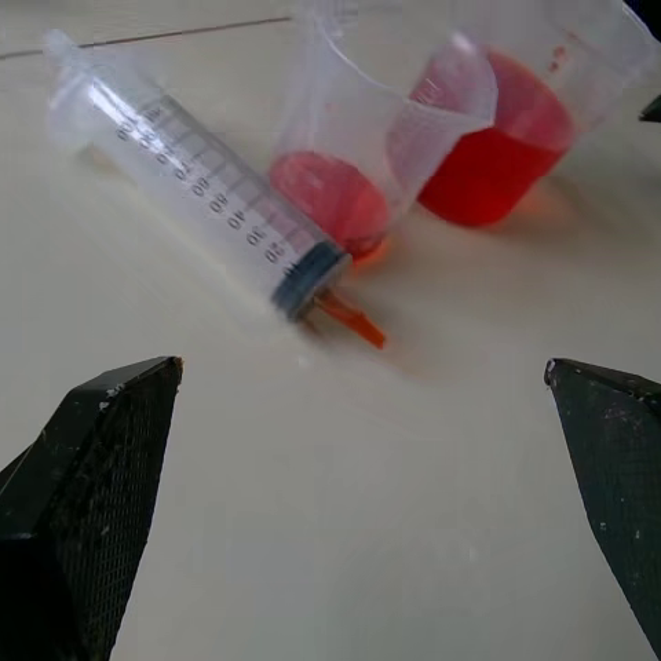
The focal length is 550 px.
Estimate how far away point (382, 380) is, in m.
0.23
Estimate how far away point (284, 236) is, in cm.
21.3
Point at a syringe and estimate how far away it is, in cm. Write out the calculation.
Pixel: (278, 258)
Opposite edges: (60, 70), (383, 343)
Span in pixels = √((383 − 60)² + (343 − 70)²) = 423 px
Real span ≈ 17.8 cm
Depth = focal length × real span ÷ span in pixels = 550 × 17.8 ÷ 423 = 23.1 cm
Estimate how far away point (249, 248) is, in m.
0.21
